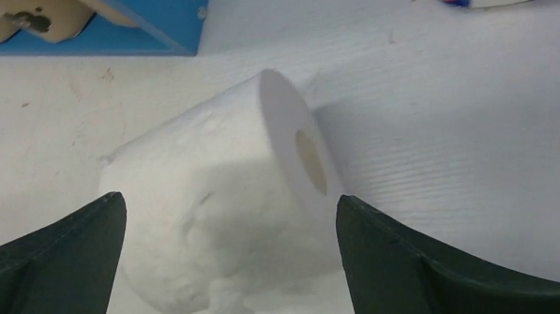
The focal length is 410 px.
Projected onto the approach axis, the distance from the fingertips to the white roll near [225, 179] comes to 2.3 centimeters.
